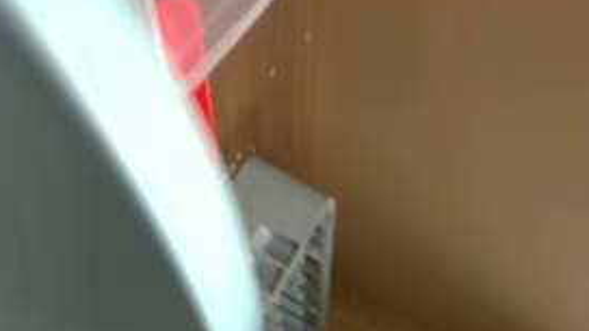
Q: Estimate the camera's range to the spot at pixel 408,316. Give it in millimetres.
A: About 1248 mm.
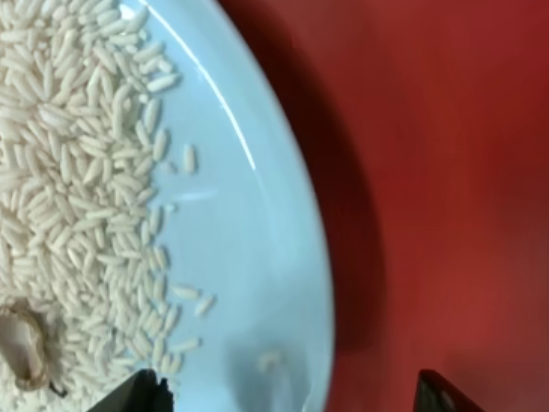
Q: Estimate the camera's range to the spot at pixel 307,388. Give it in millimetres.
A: About 108 mm.
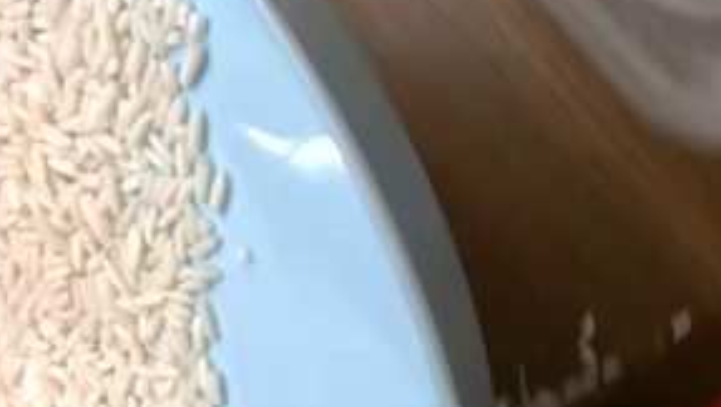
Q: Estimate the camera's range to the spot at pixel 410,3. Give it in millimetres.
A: About 231 mm.
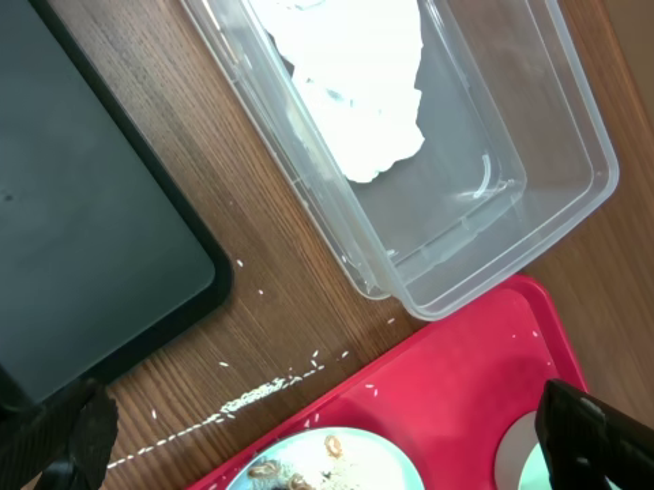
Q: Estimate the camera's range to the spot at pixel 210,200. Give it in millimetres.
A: About 324 mm.
